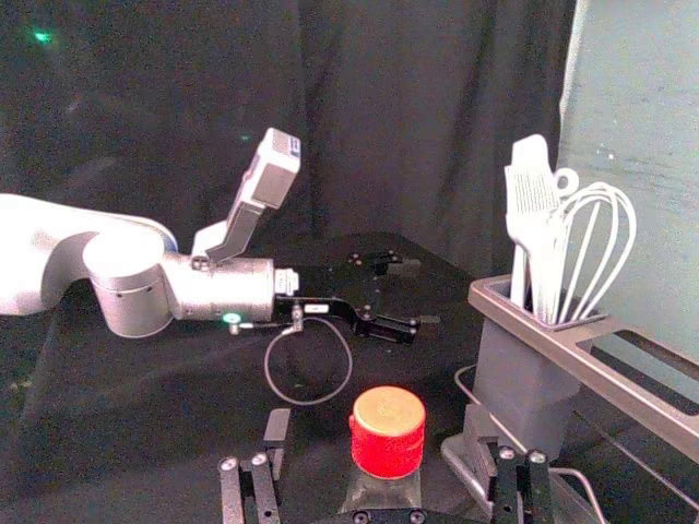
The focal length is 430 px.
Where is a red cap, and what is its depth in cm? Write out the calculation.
Pixel: (388, 436)
Edges: (383, 478), (390, 385)
Apparent span = √((390 − 383)² + (478 − 385)²) = 93 px
True span ≈ 3.6 cm
Depth = focal length × true span ÷ apparent span = 430 × 3.6 ÷ 93 = 16.6 cm
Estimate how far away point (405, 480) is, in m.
0.171
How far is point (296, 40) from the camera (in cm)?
68.8
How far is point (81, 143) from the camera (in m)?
0.660
